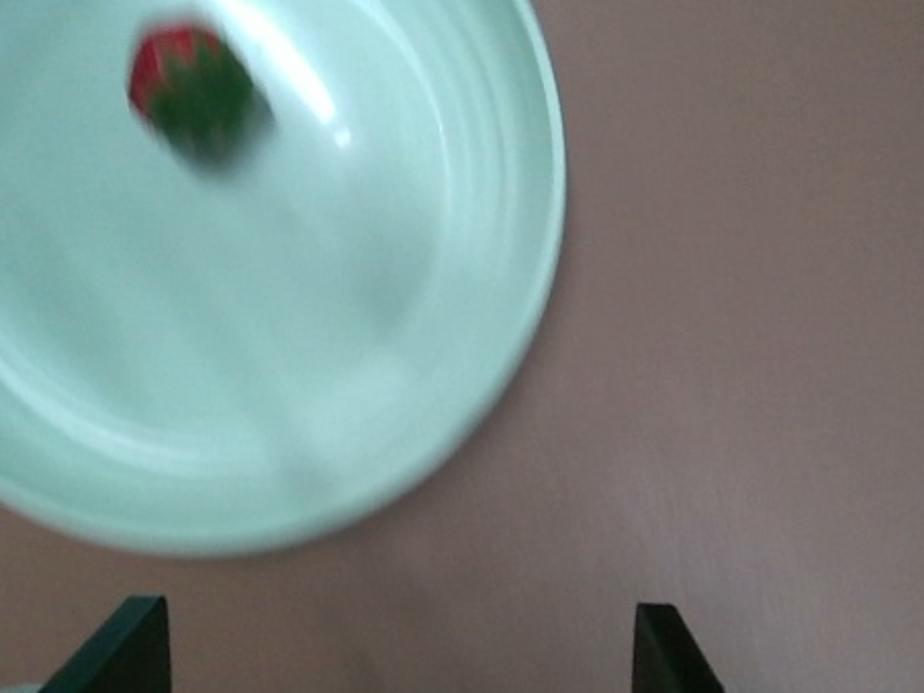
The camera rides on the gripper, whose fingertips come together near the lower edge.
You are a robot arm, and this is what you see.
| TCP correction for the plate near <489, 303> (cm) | right by 2, up by 7 |
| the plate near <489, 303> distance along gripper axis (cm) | 6 |
